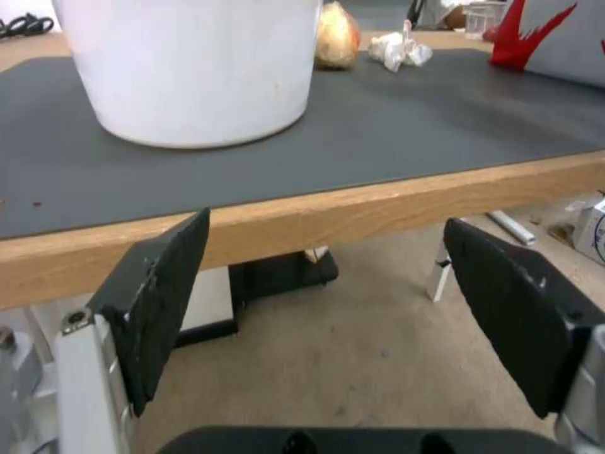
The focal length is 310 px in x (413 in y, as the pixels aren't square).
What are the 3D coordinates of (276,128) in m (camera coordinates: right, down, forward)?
(-0.017, -0.053, 0.218)

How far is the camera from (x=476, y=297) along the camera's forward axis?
0.339 ft

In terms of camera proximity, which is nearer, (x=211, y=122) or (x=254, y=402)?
(x=211, y=122)

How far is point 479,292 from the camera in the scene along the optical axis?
3.99 inches

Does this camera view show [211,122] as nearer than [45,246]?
No

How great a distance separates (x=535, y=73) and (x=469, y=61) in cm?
9.9

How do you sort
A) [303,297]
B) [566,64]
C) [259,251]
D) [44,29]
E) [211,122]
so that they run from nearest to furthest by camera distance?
[259,251] → [211,122] → [566,64] → [44,29] → [303,297]

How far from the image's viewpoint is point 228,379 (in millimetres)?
989

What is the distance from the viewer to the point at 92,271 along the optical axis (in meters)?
0.119

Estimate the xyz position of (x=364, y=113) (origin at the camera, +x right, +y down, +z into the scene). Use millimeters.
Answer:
(61, -82, 294)

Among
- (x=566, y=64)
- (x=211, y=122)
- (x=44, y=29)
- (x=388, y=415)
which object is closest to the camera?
(x=211, y=122)

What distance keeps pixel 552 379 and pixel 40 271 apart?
16.5 centimetres

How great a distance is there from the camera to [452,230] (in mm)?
118

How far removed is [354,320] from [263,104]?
1.053 m

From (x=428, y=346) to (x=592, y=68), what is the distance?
84.4 centimetres

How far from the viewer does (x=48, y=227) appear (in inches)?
4.82

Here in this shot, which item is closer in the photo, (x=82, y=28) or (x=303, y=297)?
(x=82, y=28)

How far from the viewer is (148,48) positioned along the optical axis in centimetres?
15.9

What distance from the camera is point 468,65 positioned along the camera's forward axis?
504 millimetres

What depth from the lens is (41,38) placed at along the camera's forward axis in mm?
580

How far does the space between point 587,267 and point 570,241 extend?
158 millimetres

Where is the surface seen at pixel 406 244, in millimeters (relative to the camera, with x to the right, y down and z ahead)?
(526, 68, 1521)

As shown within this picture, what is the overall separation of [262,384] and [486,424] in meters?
0.683
